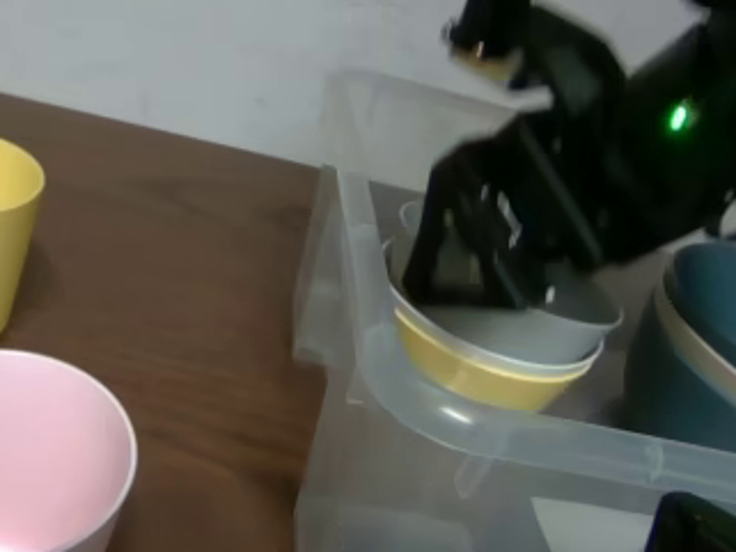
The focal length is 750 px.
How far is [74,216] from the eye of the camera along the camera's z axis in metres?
0.445

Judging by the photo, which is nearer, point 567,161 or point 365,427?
point 365,427

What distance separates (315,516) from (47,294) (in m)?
0.202

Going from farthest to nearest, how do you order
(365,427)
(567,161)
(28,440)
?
1. (567,161)
2. (28,440)
3. (365,427)

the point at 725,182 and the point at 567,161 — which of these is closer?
the point at 725,182

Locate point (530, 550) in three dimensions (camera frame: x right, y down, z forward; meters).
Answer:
(0.046, 0.080, 0.222)

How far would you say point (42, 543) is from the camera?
24.1cm

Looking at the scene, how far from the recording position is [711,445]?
36.4 cm

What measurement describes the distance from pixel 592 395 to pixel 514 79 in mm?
216

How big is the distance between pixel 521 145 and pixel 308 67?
0.325 metres

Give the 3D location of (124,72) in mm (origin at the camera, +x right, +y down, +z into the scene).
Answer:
(-189, -158, 558)

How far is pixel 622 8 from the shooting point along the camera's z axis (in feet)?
1.884

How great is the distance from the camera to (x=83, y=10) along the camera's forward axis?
0.530 m

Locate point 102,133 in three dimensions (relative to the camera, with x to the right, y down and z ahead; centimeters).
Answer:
(-20.4, -10.9, 54.9)

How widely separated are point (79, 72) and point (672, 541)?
1.865 ft

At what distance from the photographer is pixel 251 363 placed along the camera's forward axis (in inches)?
15.21

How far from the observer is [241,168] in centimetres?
57.4

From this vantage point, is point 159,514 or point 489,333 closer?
point 159,514

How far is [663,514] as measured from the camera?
0.287 ft

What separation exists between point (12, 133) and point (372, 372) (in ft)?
1.398

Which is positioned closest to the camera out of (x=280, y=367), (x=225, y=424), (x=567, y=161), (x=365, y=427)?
(x=365, y=427)

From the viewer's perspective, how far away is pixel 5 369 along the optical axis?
217 mm

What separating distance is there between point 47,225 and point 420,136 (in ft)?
0.742
